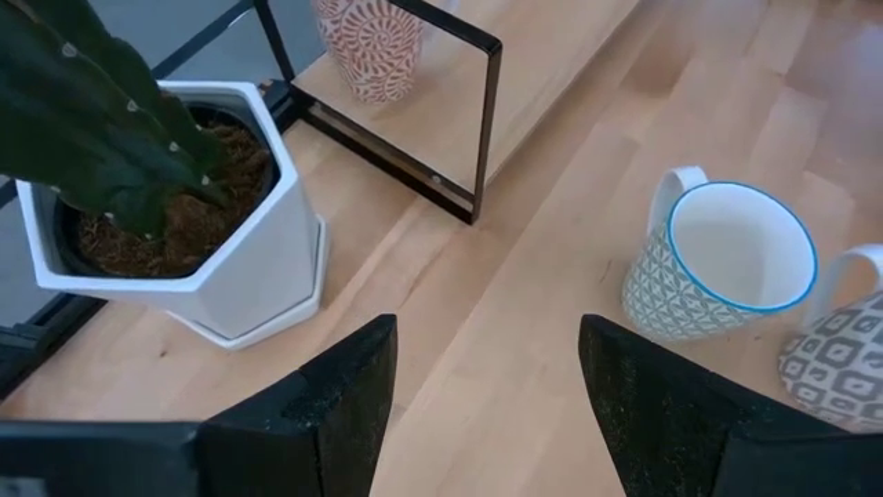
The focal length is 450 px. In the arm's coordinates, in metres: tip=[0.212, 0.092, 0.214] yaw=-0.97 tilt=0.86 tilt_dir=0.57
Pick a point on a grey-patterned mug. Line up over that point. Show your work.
Grey-patterned mug: pixel (845, 345)
Where the gripper would land: (447, 442)
Gap right in the image ≈ 0.237 m
Gap up in the image ≈ 0.046 m
Image right, in the arm's axes = (cos(yaw), sin(yaw)) = (cos(-0.97), sin(-0.97)) = (0.565, -0.825)
Image up, in the arm's axes = (-sin(yaw), cos(yaw)) = (0.825, 0.565)
Move = gap right × image right + gap up × image up = 0.237 × (0.565, -0.825) + 0.046 × (0.825, 0.565) = (0.172, -0.170) m
Target = tip + move = (0.212, 0.092) + (0.172, -0.170) = (0.384, -0.078) m
Distance to move = √(0.172² + (-0.170)²) = 0.242 m
Lined up to begin with (within 0.02 m)? 0.242 ≥ 0.02, so no
